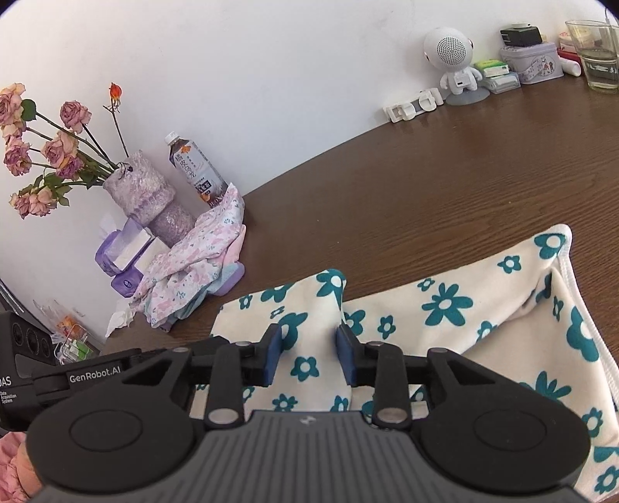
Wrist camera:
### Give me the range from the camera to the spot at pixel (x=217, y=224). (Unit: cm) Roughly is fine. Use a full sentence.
The z-distance from the camera to the spot at pixel (x=217, y=224) is 44 centimeters.

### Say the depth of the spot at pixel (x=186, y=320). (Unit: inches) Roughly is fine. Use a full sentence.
Seen from the camera, the spot at pixel (x=186, y=320) lies at a depth of 14 inches.

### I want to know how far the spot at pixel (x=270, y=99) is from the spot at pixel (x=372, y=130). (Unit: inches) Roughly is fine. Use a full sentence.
The spot at pixel (x=270, y=99) and the spot at pixel (x=372, y=130) are 8 inches apart.

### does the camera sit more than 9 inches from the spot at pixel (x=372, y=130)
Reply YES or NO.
YES

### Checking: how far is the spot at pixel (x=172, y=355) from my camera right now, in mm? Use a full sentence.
The spot at pixel (x=172, y=355) lies at roughly 80 millimeters from the camera.

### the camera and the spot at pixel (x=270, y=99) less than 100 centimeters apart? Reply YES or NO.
YES

